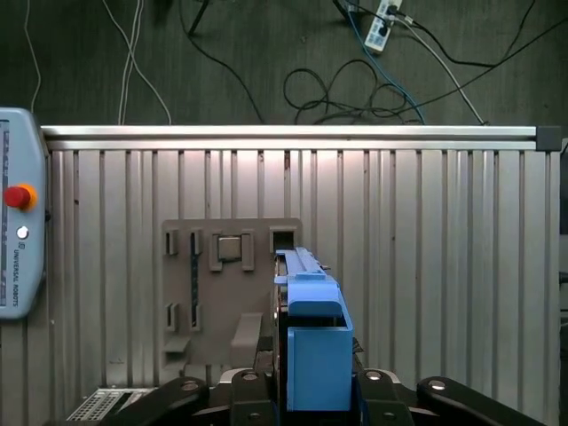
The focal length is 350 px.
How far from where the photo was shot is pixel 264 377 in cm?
11.2

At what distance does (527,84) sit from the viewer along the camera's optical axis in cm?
138.2

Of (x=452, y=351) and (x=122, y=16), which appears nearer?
(x=452, y=351)

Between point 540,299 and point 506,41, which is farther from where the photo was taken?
point 506,41

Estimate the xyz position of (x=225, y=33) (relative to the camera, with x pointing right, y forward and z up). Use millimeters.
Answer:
(-218, 1361, 715)

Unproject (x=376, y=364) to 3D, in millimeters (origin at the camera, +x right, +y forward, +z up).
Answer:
(144, 534, -224)

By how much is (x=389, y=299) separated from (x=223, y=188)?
302 mm

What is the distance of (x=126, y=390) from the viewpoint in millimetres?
515

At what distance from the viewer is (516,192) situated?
53.5 cm

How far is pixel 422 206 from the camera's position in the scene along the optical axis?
534 millimetres

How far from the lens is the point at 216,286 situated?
0.524 meters

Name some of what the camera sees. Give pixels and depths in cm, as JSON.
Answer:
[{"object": "teach pendant", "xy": [13, 222], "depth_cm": 48.9}, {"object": "grey parts fixture", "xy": [225, 293], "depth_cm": 52.4}, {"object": "floor", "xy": [354, 81], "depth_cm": 137.1}]

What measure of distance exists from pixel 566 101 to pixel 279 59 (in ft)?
3.781

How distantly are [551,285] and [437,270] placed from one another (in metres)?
0.179

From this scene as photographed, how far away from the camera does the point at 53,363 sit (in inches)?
20.88

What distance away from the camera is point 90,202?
1.738ft

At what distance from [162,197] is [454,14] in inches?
56.13

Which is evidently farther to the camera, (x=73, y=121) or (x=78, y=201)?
(x=73, y=121)
